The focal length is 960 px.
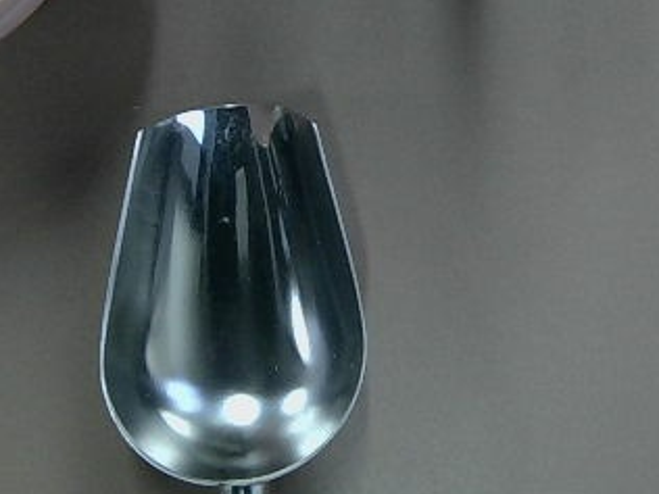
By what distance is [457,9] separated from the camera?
1.301 feet

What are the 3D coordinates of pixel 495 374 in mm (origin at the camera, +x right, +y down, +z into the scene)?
(69, 53, 397)

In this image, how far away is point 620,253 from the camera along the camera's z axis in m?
0.393

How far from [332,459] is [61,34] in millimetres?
209

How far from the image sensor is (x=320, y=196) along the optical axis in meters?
0.384

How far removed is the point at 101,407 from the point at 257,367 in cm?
7.7

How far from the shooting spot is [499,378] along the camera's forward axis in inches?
15.64

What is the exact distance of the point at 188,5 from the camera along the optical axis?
1.329 feet

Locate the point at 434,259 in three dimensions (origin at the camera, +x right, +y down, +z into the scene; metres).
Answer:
(0.044, 0.005, 0.399)

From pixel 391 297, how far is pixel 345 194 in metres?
0.047

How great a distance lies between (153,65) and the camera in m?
0.407

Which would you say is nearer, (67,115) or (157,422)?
(157,422)

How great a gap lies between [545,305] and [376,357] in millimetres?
74

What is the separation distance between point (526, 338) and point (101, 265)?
179mm

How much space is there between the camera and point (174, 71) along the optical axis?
406mm

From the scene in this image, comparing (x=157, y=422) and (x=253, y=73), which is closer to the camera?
(x=157, y=422)

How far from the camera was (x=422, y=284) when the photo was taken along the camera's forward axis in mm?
400

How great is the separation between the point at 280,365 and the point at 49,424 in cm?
10.6

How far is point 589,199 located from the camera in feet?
1.291

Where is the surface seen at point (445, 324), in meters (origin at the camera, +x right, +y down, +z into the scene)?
(0.048, 0.032, 0.399)

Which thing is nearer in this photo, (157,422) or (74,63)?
(157,422)
